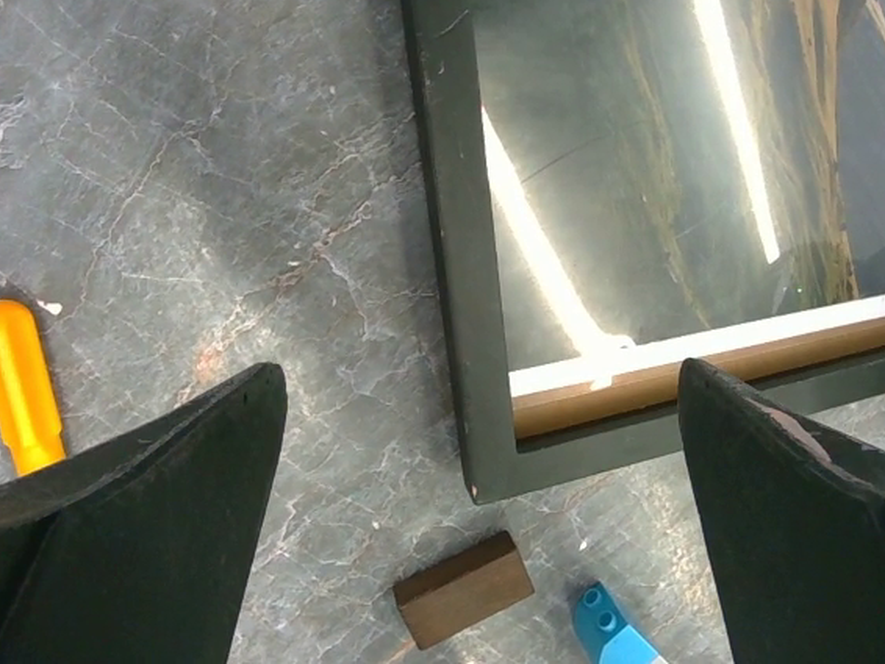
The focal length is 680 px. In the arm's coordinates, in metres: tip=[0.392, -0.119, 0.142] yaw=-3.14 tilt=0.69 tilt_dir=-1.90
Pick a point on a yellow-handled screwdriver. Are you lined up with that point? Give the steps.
Yellow-handled screwdriver: pixel (14, 366)
Going straight down, the gripper lands at: (396, 263)
Gap right in the picture ≈ -0.134 m
Gap up in the picture ≈ -0.026 m
Picture right, in the arm's axes = (cos(yaw), sin(yaw)) = (cos(-3.14), sin(-3.14)) = (-1.000, -0.002)
Picture up, in the arm's axes = (-sin(yaw), cos(yaw)) = (0.002, -1.000)
Move = gap right · picture right + gap up · picture up = -0.134 · (-1.000, -0.002) + (-0.026) · (0.002, -1.000) = (0.134, 0.026) m
New position = tip + move = (0.392, -0.119) + (0.134, 0.026) = (0.526, -0.093) m
Distance to move = √(0.134² + 0.026²) = 0.136 m
Lined up (within 0.02 m)? 0.136 ≥ 0.02, so no
